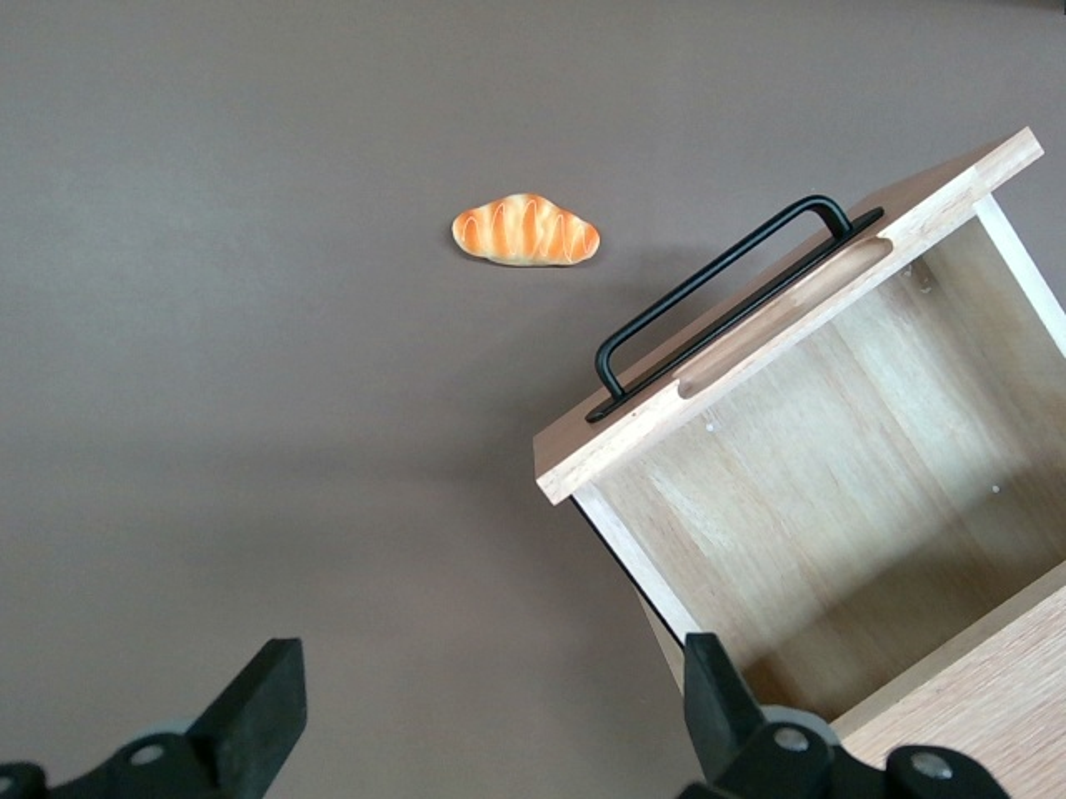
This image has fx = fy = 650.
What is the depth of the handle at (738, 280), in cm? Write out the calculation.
True span ≈ 16.5 cm
Endpoints: (601, 381), (840, 207)
Span in pixels = √((840 − 601)² + (381 − 207)²) = 296 px
Distance = focal length × true span ÷ span in pixels = 650 × 16.5 ÷ 296 = 36.2 cm
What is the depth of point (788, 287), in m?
0.35
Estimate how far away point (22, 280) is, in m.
0.60
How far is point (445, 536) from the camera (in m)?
0.64
